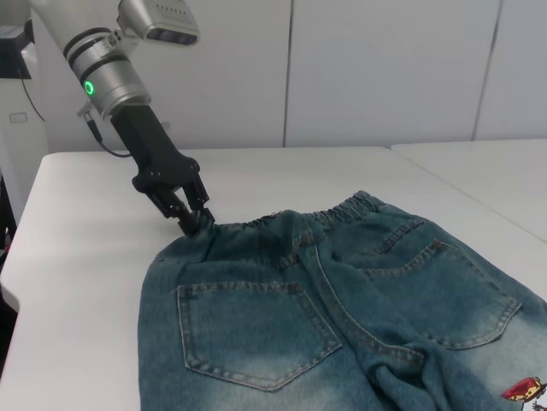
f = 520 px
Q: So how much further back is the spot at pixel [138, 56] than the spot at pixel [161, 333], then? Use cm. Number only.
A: 37.9
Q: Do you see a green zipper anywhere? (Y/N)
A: N.
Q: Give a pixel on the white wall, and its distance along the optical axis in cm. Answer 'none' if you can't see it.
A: [385, 68], 87.5 centimeters
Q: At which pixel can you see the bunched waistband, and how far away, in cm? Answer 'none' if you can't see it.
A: [282, 223], 53.2 centimeters
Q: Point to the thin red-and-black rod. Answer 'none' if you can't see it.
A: none
